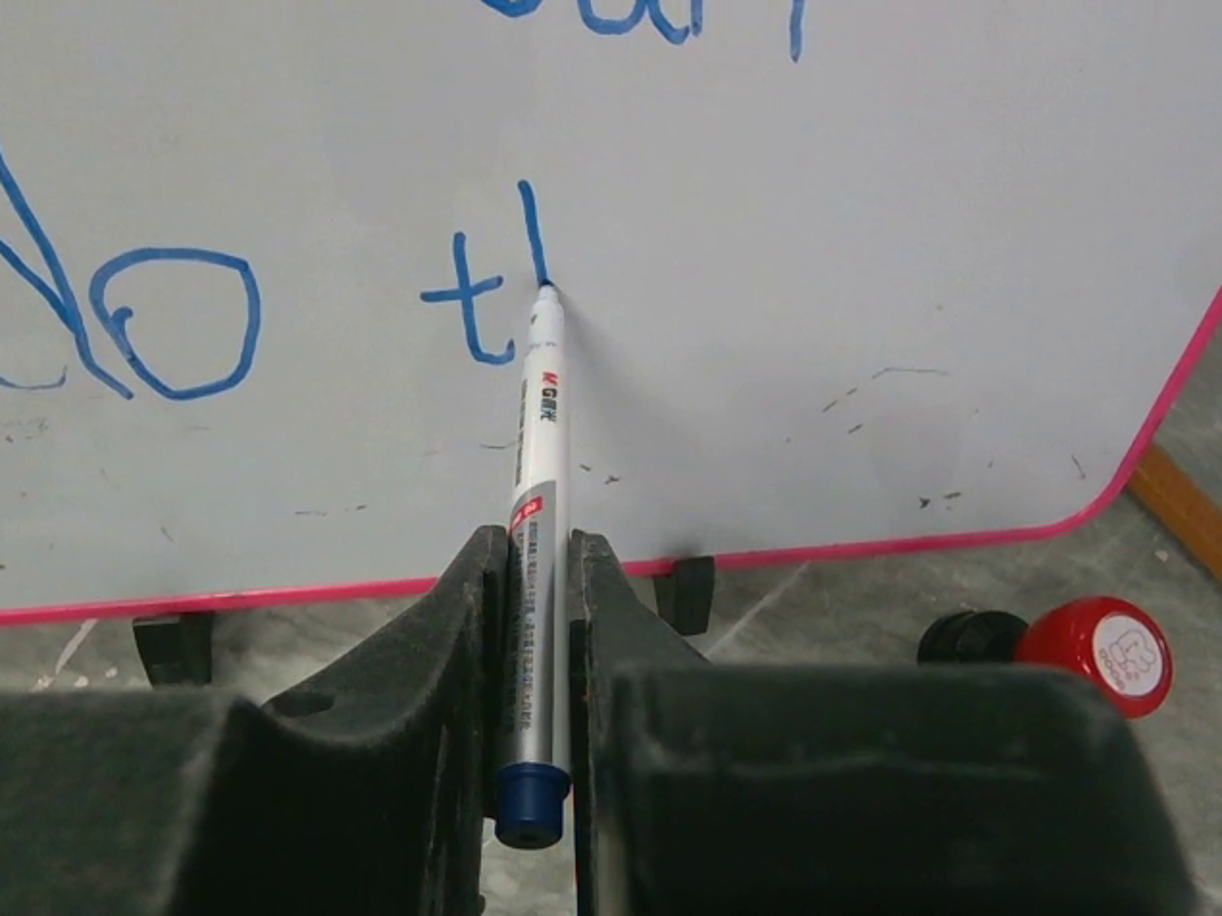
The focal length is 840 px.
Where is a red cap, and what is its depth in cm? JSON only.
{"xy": [1099, 637], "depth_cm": 23.7}
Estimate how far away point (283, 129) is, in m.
0.174
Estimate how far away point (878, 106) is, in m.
0.193
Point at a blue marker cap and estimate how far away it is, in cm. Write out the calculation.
Pixel: (532, 786)
Edges: (531, 849), (534, 763)
Size in the image = sqrt((534 - 531)^2 + (849 - 763)^2) = 86 px
Real size ≈ 1.0 cm
Distance from the camera = focal length * real size / size in the image = 840 * 1.0 / 86 = 9.8 cm
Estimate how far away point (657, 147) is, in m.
0.190
